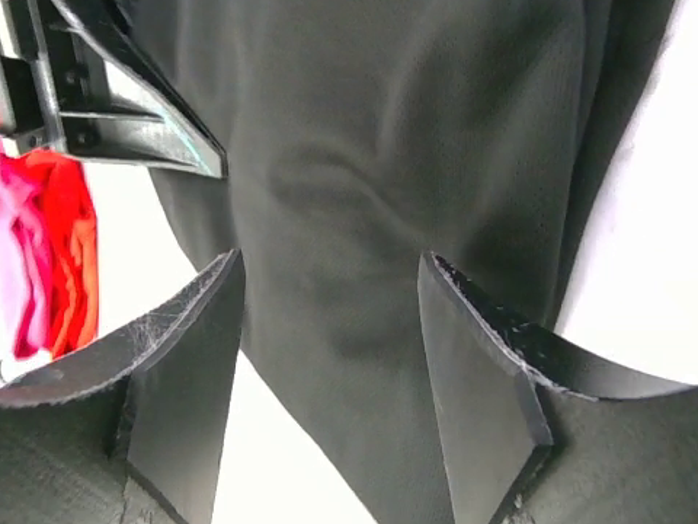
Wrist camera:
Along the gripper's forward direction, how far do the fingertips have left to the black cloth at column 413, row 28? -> 7.5 centimetres
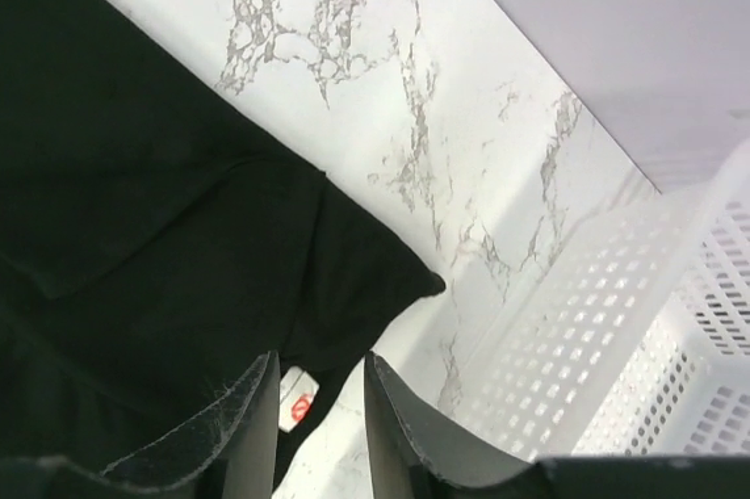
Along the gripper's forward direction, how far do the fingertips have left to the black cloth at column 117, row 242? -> 8.8 centimetres
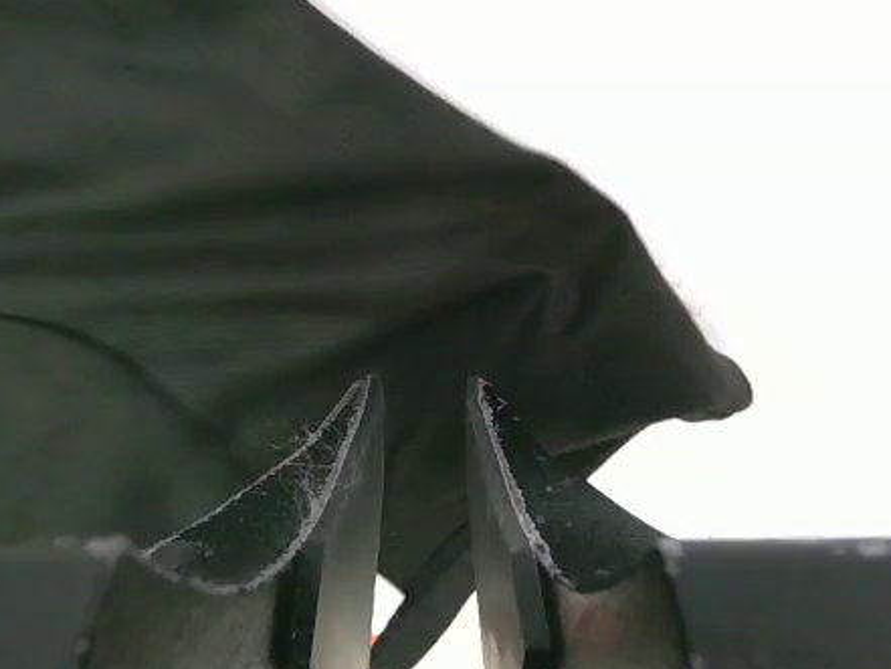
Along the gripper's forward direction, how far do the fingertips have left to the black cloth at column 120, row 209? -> 2.5 centimetres
